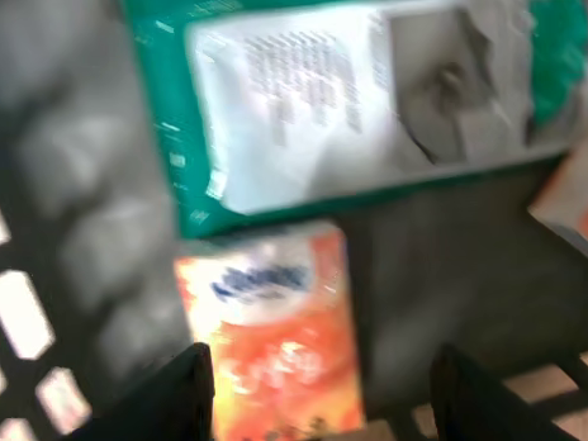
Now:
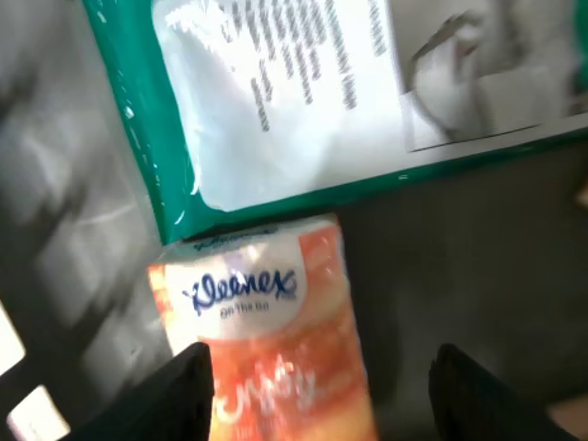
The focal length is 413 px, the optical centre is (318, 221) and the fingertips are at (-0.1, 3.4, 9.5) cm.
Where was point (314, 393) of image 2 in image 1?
[317, 371]
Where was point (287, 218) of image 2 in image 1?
[291, 221]
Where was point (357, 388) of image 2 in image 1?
[351, 367]
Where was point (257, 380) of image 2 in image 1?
[269, 360]
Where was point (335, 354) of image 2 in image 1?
[334, 338]
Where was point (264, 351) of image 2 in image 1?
[276, 334]
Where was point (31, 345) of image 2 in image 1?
[58, 331]
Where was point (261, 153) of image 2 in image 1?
[275, 164]
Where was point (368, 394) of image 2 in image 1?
[359, 373]
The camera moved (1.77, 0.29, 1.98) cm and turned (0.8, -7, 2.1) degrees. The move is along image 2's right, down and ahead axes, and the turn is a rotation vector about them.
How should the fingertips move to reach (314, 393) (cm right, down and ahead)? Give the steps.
Same point in image 1: (317, 371)
Lens distortion: small
Without the rotation = (317, 371) rotated by (-0.8, 7, -2.1) degrees = (374, 378)
Parallax in x = 374 - 314 = 60 px
Pixels from centre = 374 - 318 = 56 px
Depth = (focal length * move right - pixels from centre * move ahead) / parallax = (413 * 1.77 - 56 * 1.98) / 60 = (731.01 - 110.88) / 60 = 620.13 / 60 = 10.3 cm
Right of the camera = (x - centre x) * depth / focal length = (314 - 318) * 10.3 / 413 = -0.1 cm
Down from the camera = (y - centre y) * depth / focal length = (393 - 221) * 10.3 / 413 = 4.3 cm
Offset = (right, down, depth) - fingertips = (-0.1, 4.3, 10.3) - (-0.1, 3.4, 9.5) = (0.0, 0.9, 0.8) cm
Would the fingertips close on that exact spot? maybe
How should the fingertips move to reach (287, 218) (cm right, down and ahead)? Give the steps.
Same point in image 1: (291, 221)
Lens distortion: small
Without the rotation = (291, 221) rotated by (-0.8, 7, -2.1) degrees = (342, 227)
Parallax in x = 342 - 287 = 55 px
Pixels from centre = 342 - 318 = 24 px
Depth = (focal length * move right - pixels from centre * move ahead) / parallax = (413 * 1.77 - 24 * 1.98) / 55 = (731.01 - 47.52) / 55 = 683.49 / 55 = 12.4 cm
Right of the camera = (x - centre x) * depth / focal length = (287 - 318) * 12.4 / 413 = -0.9 cm
Down from the camera = (y - centre y) * depth / focal length = (218 - 221) * 12.4 / 413 = -0.1 cm
Offset = (right, down, depth) - fingertips = (-0.9, -0.1, 12.4) - (-0.1, 3.4, 9.5) = (-0.8, -3.5, 2.9) cm
Would the fingertips close on that exact spot? no
